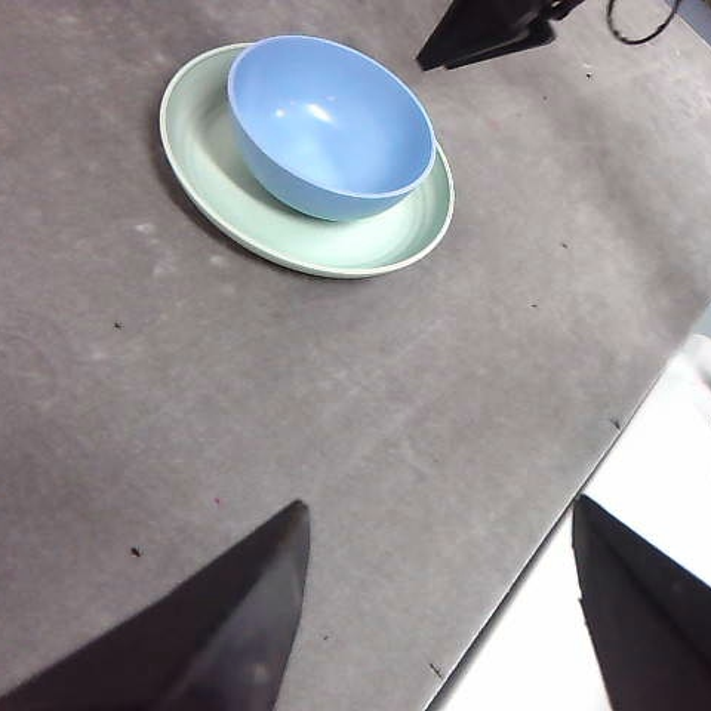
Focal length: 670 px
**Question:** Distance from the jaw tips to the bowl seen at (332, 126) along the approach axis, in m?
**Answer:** That'd be 0.417 m.

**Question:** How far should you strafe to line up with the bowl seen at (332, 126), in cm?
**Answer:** About 8.3 cm to the left, I think.

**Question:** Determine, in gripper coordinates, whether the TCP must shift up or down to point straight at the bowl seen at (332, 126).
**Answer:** It's up.

